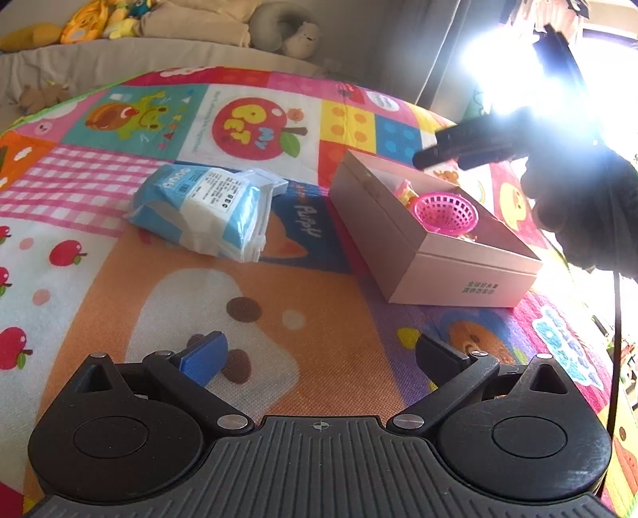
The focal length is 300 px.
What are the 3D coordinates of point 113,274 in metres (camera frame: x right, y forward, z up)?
(-0.139, 0.166, -0.008)

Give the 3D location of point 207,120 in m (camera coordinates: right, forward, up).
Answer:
(-0.171, 0.393, 0.215)

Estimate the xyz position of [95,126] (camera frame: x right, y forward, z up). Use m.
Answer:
(-0.338, 0.318, 0.206)

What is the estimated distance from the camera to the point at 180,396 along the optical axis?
6.9 centimetres

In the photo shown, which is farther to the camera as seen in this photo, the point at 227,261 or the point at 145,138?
the point at 145,138

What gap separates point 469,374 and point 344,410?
88 mm

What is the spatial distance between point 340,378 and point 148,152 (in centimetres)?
36.8

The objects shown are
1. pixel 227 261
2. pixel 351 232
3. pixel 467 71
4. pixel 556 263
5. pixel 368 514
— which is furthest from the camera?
pixel 467 71

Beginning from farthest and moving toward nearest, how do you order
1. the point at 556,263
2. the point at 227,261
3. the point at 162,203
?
the point at 556,263
the point at 227,261
the point at 162,203

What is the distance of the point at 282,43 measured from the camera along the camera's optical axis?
0.939 m

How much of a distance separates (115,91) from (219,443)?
0.588 metres

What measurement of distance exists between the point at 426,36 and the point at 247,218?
2.885 ft

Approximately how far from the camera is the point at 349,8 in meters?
0.960

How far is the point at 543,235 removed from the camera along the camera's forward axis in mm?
609

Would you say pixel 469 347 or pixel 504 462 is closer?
pixel 504 462

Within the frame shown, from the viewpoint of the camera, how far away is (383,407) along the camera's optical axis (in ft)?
0.508

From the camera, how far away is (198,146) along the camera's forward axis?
0.371 meters

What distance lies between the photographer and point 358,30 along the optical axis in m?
1.026

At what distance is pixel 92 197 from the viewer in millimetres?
222

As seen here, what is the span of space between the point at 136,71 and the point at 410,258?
1.215 meters

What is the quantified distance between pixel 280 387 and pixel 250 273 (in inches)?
3.66

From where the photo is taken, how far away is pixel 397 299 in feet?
0.766

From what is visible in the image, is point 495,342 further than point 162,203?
Yes
